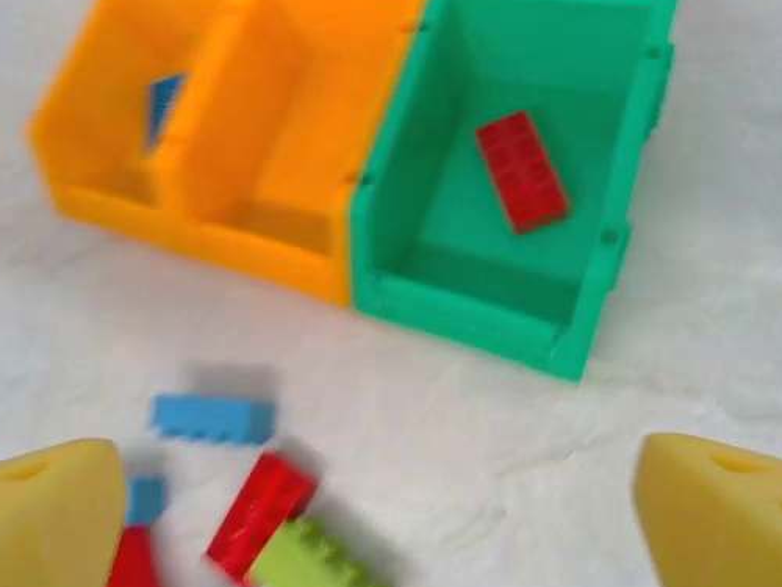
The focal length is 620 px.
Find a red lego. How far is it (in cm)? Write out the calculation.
Pixel: (521, 171)
Opposite edges: (497, 119), (544, 224)
Span in pixels = √((544 − 497)² + (224 − 119)²) = 115 px
Physical span ≈ 6.6 cm
Distance = focal length × physical span ÷ span in pixels = 620 × 6.6 ÷ 115 = 35.6 cm
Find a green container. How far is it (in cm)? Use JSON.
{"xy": [471, 312], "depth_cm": 29.7}
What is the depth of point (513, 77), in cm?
36.7
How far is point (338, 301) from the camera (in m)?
0.340
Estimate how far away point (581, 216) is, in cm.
33.5
